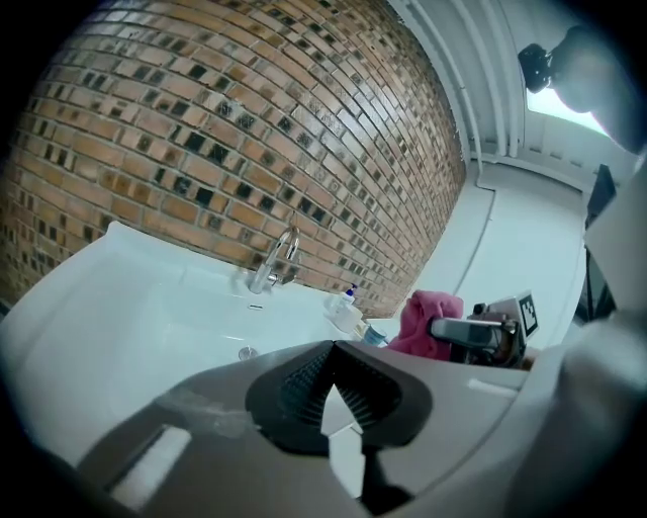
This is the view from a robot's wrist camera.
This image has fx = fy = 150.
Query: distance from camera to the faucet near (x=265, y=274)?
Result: about 0.47 metres
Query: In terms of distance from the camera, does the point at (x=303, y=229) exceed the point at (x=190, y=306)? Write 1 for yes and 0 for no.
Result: 1
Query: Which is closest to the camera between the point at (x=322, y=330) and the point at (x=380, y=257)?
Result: the point at (x=322, y=330)
